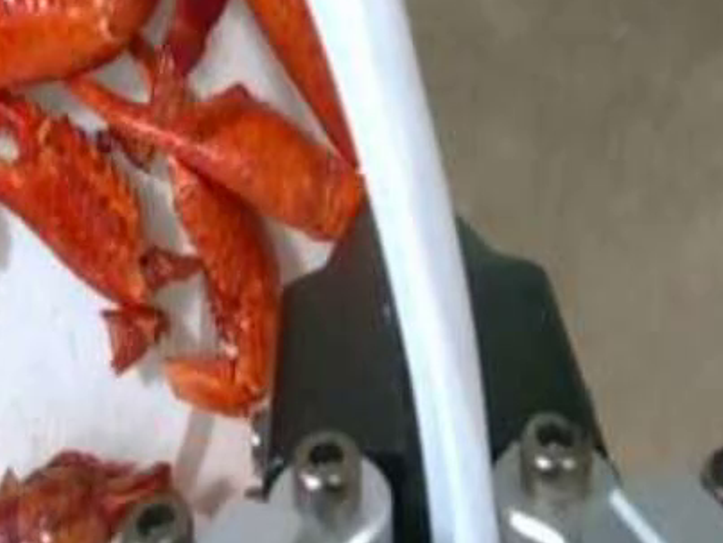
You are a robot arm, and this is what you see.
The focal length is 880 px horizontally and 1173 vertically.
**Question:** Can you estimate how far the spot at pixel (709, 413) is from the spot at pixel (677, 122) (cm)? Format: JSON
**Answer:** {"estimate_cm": 19.3}

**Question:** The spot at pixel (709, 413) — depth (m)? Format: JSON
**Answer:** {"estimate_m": 0.790}

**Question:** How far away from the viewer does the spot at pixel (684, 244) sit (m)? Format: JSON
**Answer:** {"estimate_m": 0.791}

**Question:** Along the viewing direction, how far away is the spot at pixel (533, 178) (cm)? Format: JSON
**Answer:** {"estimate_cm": 84.4}

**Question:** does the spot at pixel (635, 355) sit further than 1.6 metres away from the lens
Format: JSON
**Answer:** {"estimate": false}

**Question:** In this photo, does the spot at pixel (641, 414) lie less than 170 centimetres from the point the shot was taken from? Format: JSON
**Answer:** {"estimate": true}

